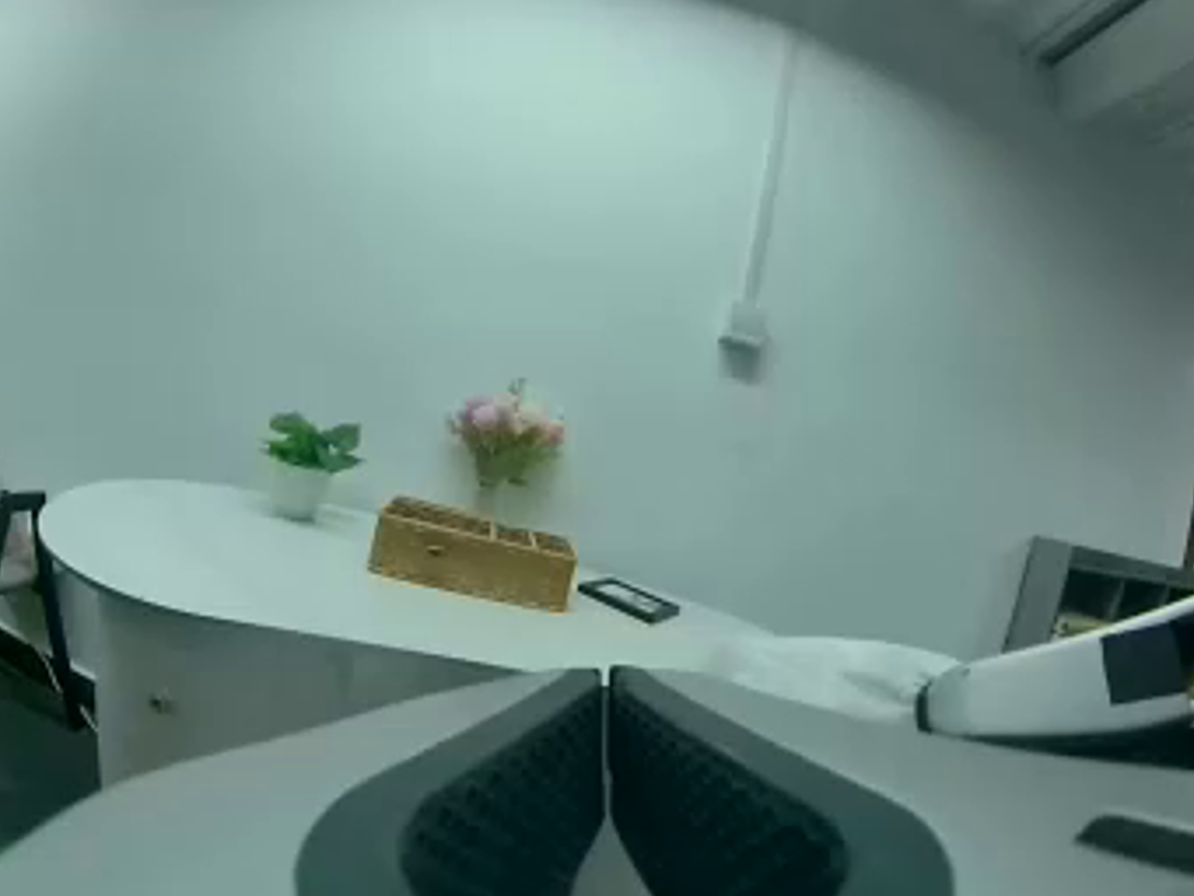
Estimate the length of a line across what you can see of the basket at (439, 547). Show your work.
Actual size: about 32.0 cm
Edge pixels: (375, 531), (572, 580)
Apparent size = sqrt((572 - 375)^2 + (580 - 531)^2) = 203 px
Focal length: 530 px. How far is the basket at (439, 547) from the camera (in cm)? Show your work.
Distance from the camera = focal length * actual size / apparent size = 530 * 32.0 / 203 = 83.5 cm
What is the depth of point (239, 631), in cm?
49.9
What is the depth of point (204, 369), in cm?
106.8
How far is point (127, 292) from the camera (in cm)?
104.1
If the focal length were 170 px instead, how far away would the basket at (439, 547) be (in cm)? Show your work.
Distance from the camera = focal length * actual size / apparent size = 170 * 32.0 / 203 = 26.8 cm
